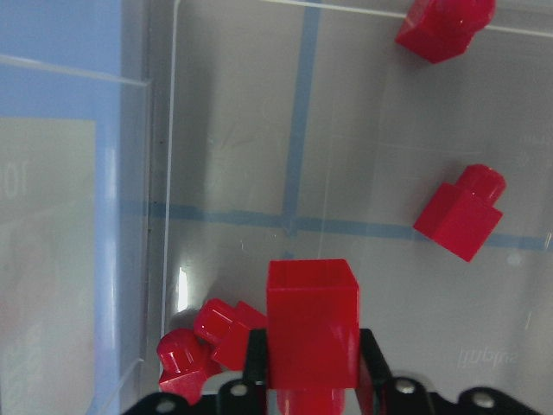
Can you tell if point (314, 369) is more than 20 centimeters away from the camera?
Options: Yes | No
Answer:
No
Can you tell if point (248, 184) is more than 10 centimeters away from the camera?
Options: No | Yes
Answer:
Yes
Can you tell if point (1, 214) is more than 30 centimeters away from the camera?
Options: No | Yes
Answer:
No
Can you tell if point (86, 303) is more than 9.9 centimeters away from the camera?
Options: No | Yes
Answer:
Yes
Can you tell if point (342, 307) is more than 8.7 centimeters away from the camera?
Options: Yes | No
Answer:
Yes
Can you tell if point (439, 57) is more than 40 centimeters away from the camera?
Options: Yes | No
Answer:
No
